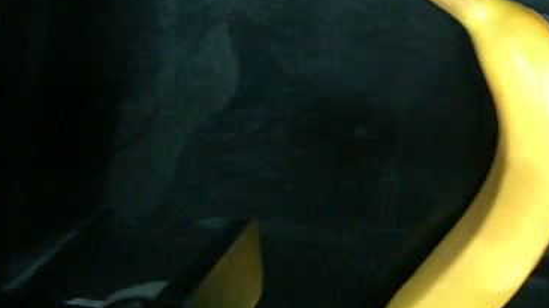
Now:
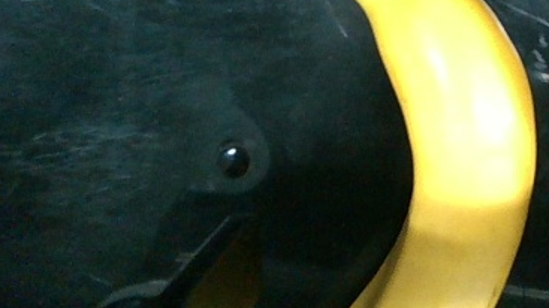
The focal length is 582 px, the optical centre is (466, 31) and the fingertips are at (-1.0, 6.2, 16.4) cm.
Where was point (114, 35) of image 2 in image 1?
[286, 44]
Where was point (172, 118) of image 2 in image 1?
[323, 103]
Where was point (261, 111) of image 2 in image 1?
[385, 98]
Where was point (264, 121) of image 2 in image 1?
[386, 106]
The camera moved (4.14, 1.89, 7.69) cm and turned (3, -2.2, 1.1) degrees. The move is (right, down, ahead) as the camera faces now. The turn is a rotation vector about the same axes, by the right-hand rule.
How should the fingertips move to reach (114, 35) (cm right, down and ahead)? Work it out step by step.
In image 1: (286, 44)
Lens distortion: small
With the camera's turn undone = (286, 44) rotated by (-3, 2.2, -1.1) degrees = (310, 77)
Disparity in x = 310 − 114 = 196 px
Pixels from centre = 310 − 466 = -156 px
Depth = (focal length × move right − pixels from centre × move ahead) / disparity = (582 × 4.14 − (-156) × 7.69) / 196 = (2409.48 − (-1199.64)) / 196 = 3609.12 / 196 = 18.4 cm
Right of the camera ≈ -11.3 cm
Down from the camera ≈ 0.1 cm
From the fingertips = (right, down, depth) − fingertips = (-11.3, 0.1, 18.4) − (-1.0, 6.2, 16.4) = (-10.3, -6.1, 2.0) cm
Would closing now pinch that exact spot? no
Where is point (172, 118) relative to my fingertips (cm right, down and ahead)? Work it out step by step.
In image 1: (323, 103)
Lens distortion: small
With the camera's turn undone = (323, 103) rotated by (-3, 2.2, -1.1) degrees = (347, 136)
Disparity in x = 347 − 172 = 175 px
Pixels from centre = 347 − 466 = -119 px
Depth = (focal length × move right − pixels from centre × move ahead) / disparity = (582 × 4.14 − (-119) × 7.69) / 175 = (2409.48 − (-915.11)) / 175 = 3324.59 / 175 = 19.0 cm
Right of the camera = (x − centre x) × depth / focal length = (172 − 466) × 19.0 / 582 = -9.6 cm
Down from the camera = (y − centre y) × depth / focal length = (118 − 31) × 19.0 / 582 = 2.8 cm
From the fingertips = (right, down, depth) − fingertips = (-9.6, 2.8, 19.0) − (-1.0, 6.2, 16.4) = (-8.6, -3.4, 2.6) cm
Would closing now pinch that exact spot? no
